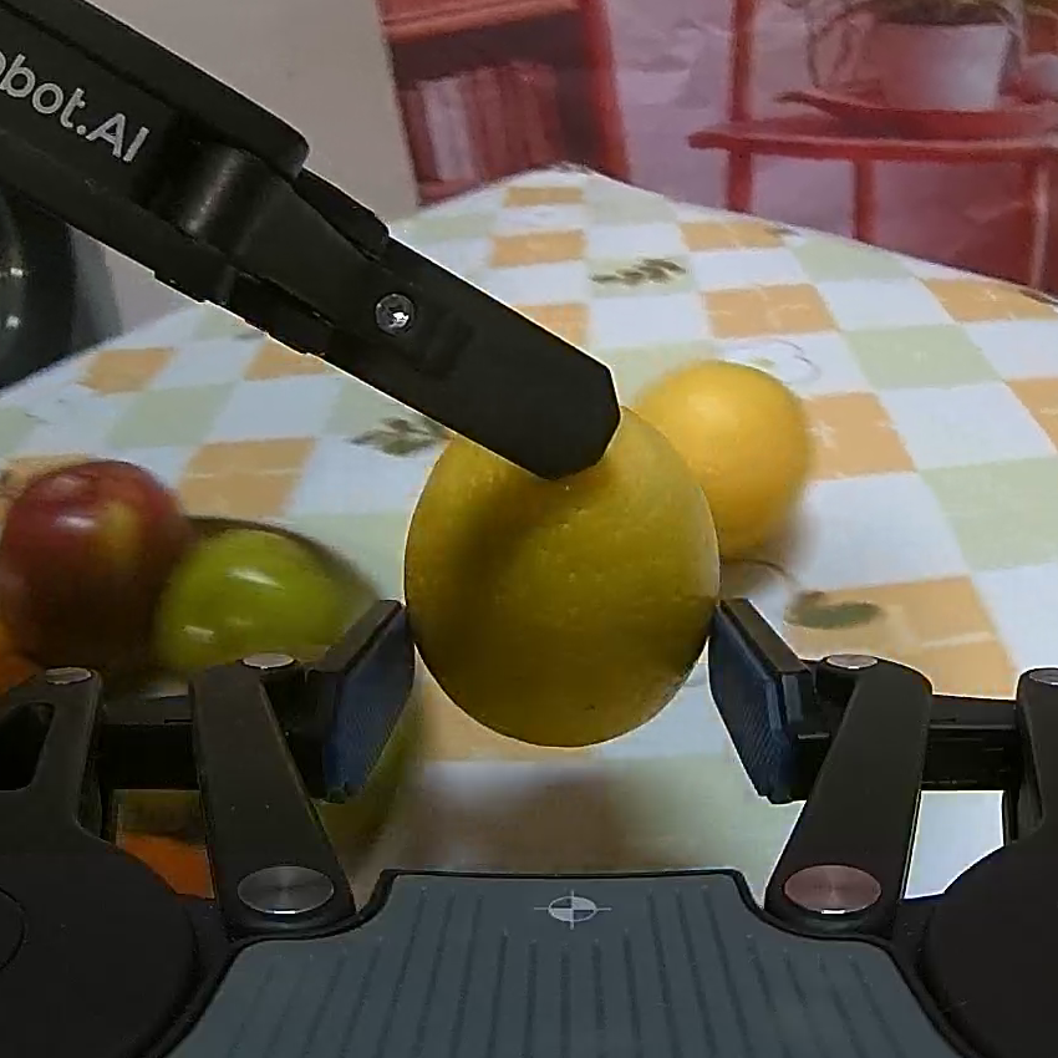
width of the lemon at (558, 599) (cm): 5
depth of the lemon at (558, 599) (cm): 12
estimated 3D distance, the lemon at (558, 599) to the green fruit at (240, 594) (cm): 12
